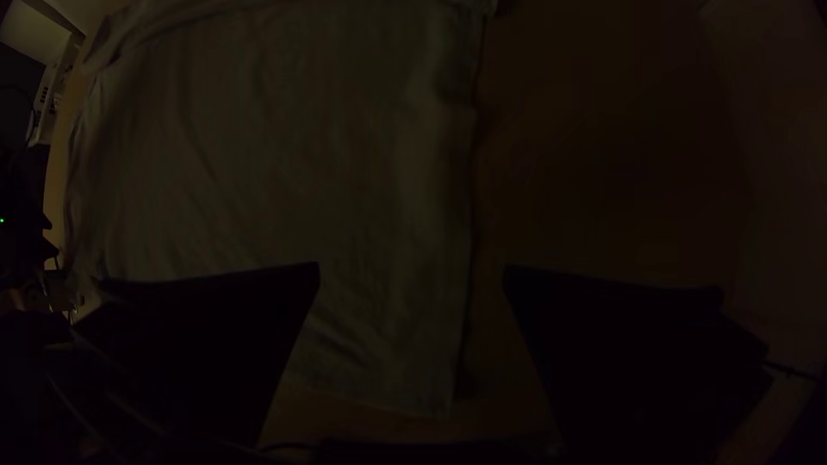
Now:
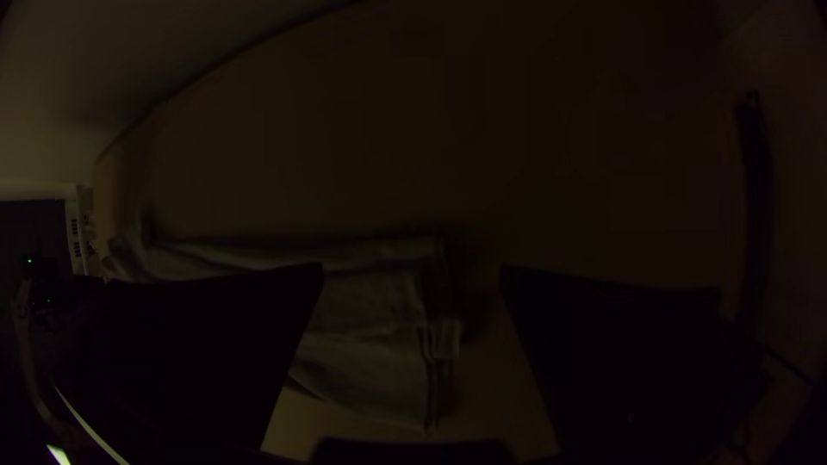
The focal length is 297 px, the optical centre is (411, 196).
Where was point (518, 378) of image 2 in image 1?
[556, 60]
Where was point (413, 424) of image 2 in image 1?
[423, 110]
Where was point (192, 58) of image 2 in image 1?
out of view
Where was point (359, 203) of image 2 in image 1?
out of view
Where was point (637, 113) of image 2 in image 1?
out of view
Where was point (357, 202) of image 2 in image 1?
out of view
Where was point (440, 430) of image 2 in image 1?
[460, 128]
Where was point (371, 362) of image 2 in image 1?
[395, 16]
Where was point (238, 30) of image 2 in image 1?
out of view
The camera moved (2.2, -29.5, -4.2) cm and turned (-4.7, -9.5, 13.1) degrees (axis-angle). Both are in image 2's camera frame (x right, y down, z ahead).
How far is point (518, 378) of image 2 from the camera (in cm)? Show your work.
Match in image 1: (556, 60)
Lens distortion: too large to triangulate
Depth by eye: about 20.2 cm
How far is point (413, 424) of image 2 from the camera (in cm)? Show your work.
Match in image 1: (423, 110)
Lens distortion: too large to triangulate
Depth by eye: about 22.4 cm
